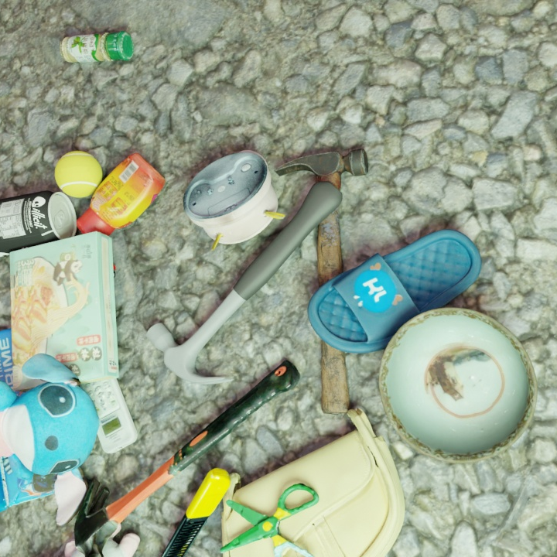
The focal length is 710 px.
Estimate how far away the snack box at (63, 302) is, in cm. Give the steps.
Edge pixels: (82, 234), (82, 383)
True span ≈ 19.8 cm
Span in the image = 383 − 234 = 149 px
Depth = focal length × true span / span in the image = 710 × 19.8 / 149 = 94.3 cm
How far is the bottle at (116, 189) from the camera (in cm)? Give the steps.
Edge pixels: (80, 233), (150, 164)
True span ≈ 13.6 cm
Span in the image = √((150 − 80)² + (233 − 164)²) = 98 px
Depth = focal length × true span / span in the image = 710 × 13.6 / 98 = 98.5 cm
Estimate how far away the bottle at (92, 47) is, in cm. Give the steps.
Edge pixels: (60, 49), (133, 45)
True span ≈ 10.9 cm
Span in the image = √((133 − 60)² + (49 − 45)²) = 73 px
Depth = focal length × true span / span in the image = 710 × 10.9 / 73 = 106.0 cm
